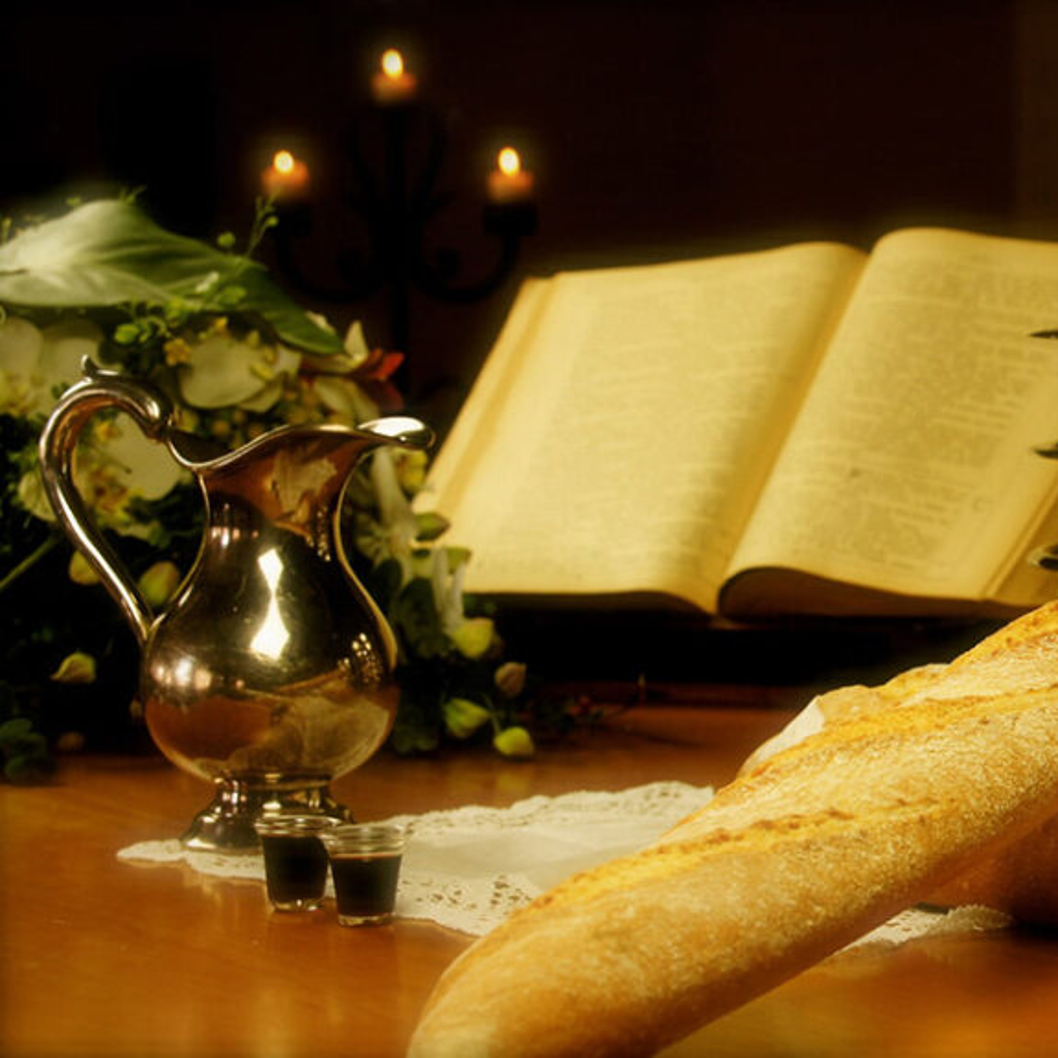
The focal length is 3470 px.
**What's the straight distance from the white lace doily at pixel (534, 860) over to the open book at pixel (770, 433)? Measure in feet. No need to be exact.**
2 ft

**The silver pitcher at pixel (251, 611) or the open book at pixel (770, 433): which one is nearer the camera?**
The silver pitcher

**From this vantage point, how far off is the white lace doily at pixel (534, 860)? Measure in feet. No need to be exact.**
5 ft

